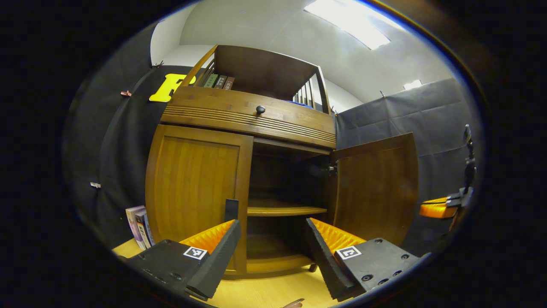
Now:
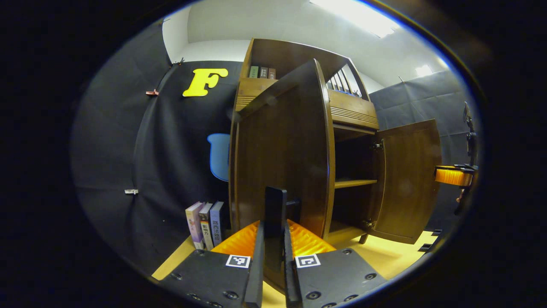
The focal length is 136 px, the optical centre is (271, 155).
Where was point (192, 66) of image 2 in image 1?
[167, 70]
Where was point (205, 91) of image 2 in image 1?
[169, 97]
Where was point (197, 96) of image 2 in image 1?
[160, 101]
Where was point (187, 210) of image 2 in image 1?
[127, 210]
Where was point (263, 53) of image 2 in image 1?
[226, 61]
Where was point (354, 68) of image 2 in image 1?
[320, 78]
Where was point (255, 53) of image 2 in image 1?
[218, 60]
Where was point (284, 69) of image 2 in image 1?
[248, 78]
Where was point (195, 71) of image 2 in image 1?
[167, 75]
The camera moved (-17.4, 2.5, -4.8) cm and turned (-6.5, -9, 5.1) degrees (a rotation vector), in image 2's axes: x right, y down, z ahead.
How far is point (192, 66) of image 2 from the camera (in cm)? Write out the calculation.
Same point in image 1: (167, 70)
Lens distortion: too large to triangulate
Depth by eye ≈ 74.6 cm
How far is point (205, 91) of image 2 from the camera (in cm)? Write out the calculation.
Same point in image 1: (169, 97)
Lens distortion: too large to triangulate
Depth by eye ≈ 75.0 cm
